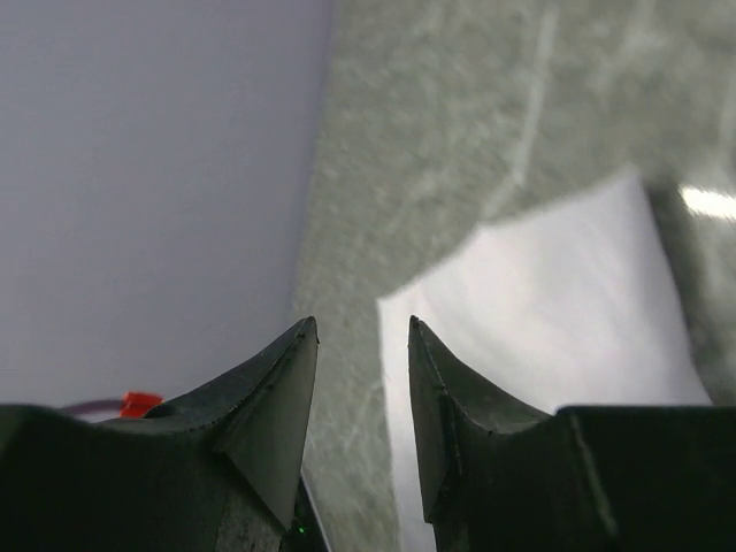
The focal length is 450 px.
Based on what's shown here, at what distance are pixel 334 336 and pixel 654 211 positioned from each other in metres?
0.411

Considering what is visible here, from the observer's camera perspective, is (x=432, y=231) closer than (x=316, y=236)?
Yes

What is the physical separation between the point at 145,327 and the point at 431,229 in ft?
1.747

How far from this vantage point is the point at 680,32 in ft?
0.616

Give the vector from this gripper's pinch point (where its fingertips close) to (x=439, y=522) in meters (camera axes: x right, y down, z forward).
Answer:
(0.016, 0.022, -0.076)

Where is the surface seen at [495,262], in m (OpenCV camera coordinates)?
(0.063, -0.006, 0.240)

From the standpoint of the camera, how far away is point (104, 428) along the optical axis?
4.1 cm

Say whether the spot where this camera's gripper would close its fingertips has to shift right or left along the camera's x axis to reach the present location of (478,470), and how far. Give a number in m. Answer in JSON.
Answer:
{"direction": "right", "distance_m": 0.016}

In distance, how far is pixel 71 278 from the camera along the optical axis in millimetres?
633

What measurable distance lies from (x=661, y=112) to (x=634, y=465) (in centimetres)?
21.0

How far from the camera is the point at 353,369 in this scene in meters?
0.490

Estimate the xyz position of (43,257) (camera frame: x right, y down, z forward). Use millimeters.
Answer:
(-457, -23, 612)

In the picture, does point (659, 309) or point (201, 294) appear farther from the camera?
point (201, 294)

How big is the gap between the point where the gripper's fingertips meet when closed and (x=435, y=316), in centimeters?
14.0

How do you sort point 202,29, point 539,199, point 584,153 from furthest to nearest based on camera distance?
point 202,29 > point 539,199 > point 584,153

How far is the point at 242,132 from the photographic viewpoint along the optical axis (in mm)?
656

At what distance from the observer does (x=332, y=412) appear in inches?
21.27

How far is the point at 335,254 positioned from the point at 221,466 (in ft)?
1.670

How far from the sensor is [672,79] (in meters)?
0.190

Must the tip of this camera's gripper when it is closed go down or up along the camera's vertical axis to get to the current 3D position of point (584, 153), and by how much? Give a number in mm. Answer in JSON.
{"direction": "up", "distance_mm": 80}

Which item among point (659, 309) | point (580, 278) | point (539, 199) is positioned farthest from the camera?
point (539, 199)

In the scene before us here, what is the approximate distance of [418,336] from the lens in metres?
0.125

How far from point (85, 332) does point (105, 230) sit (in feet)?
0.523

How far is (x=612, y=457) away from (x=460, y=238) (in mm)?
298

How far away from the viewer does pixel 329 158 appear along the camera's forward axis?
2.007 feet

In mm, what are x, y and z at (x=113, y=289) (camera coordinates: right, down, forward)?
(-386, 23, 657)

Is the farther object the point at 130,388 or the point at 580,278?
the point at 130,388
